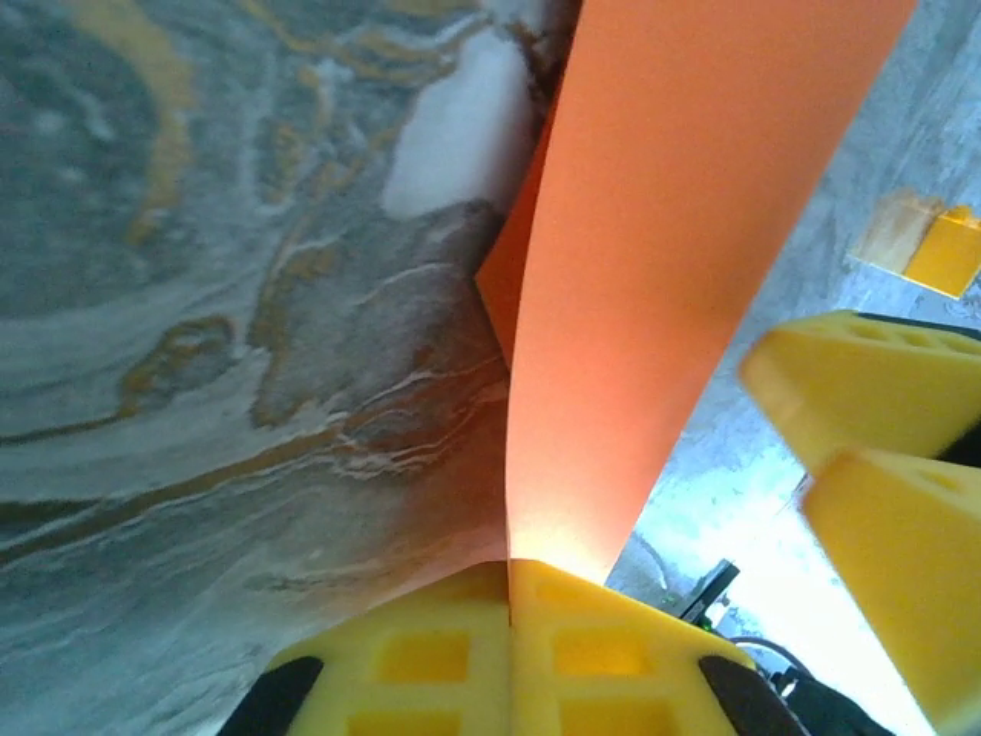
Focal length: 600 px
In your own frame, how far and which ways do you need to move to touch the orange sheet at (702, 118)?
27 mm to the right / 67 mm up / 21 mm forward
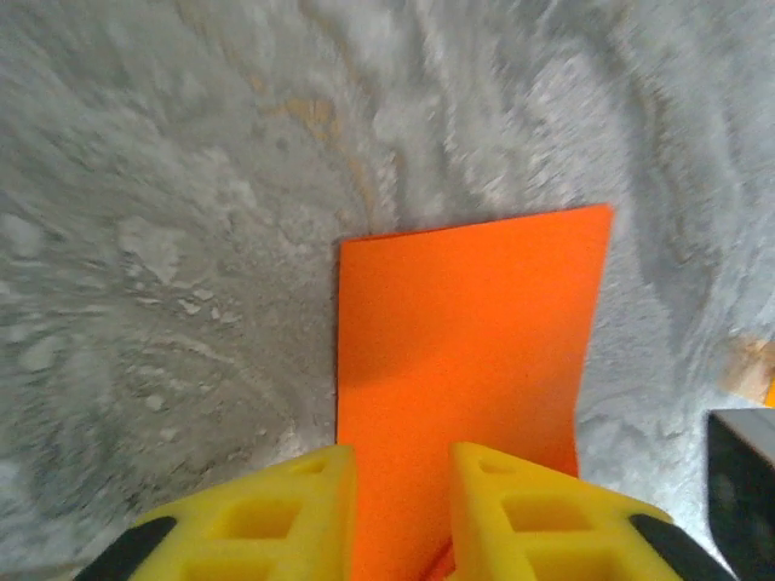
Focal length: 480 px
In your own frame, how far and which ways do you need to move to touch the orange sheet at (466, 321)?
17 mm to the right / 14 mm up / 36 mm forward
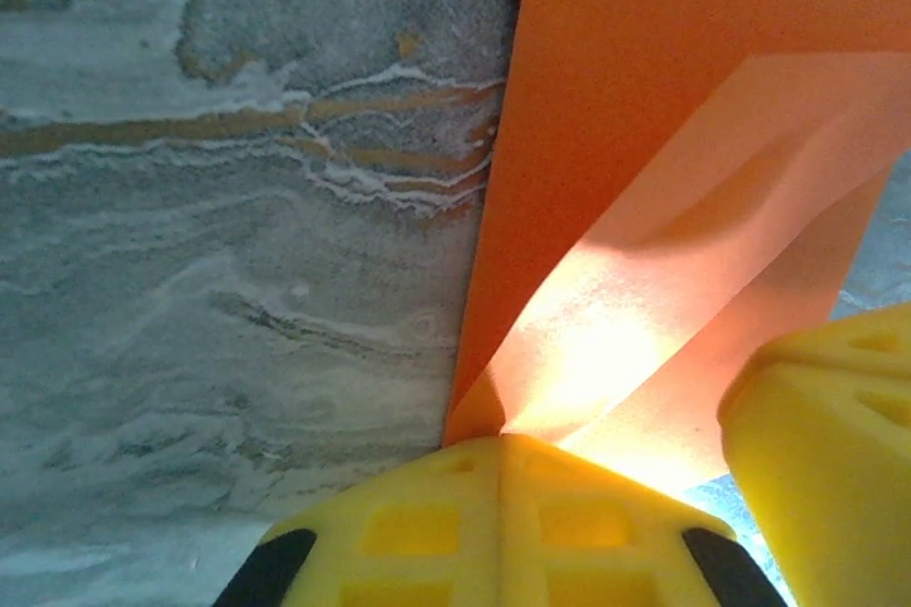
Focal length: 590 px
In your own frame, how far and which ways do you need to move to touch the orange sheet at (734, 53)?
32 mm to the right / 61 mm up / 14 mm forward
